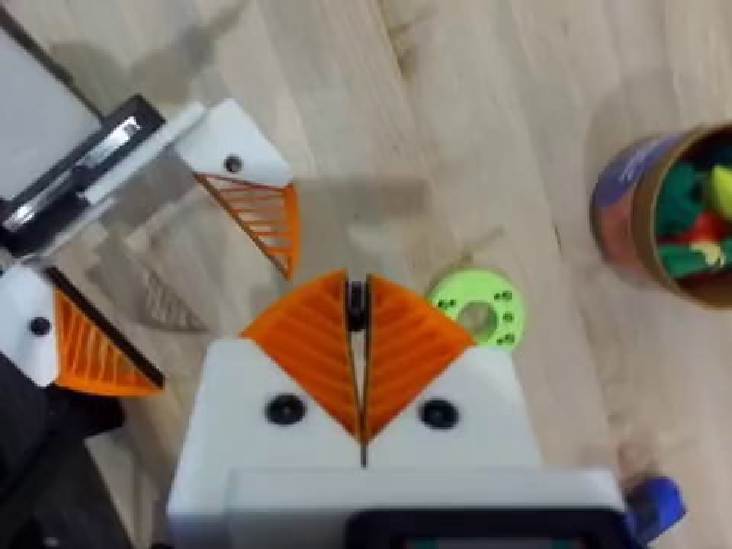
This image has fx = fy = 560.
How far is the bucket at 700,206 from me, looking through this camera? Roughly is fine.
438 mm
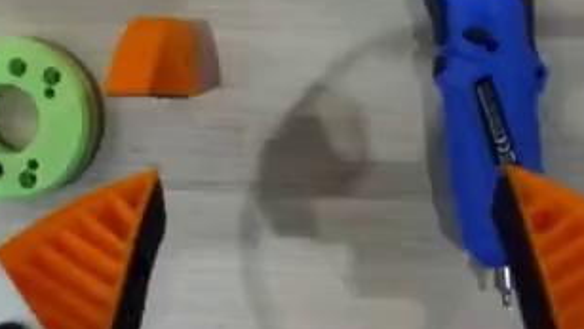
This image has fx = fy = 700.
How far is the spot at pixel 318,206 from me, looking through this camera? Roughly is fine.
387 mm
